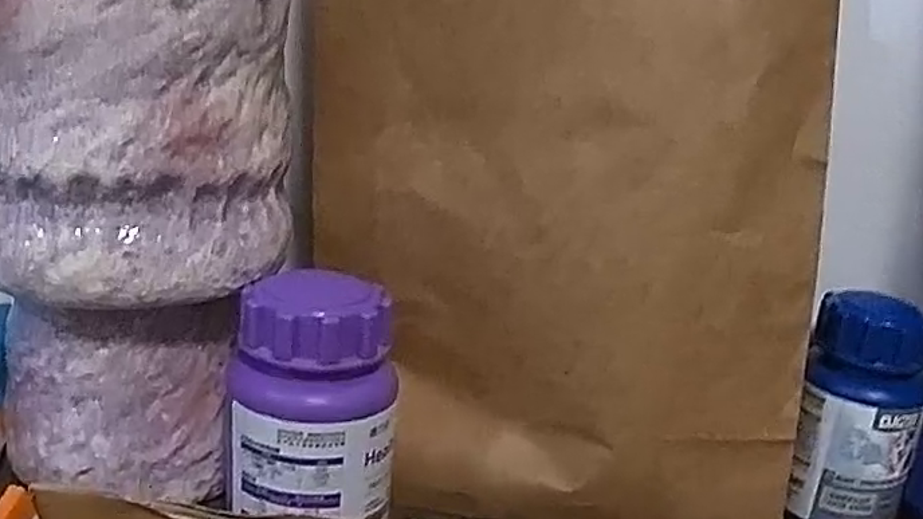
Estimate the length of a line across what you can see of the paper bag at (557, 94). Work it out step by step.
Actual size ≈ 19.9 cm
Edges: (314, 83), (828, 108)
Size in pixels = √((828 - 314)² + (108 - 83)²) = 515 px
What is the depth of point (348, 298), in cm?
34.4
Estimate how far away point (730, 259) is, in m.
0.363
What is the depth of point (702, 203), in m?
0.356
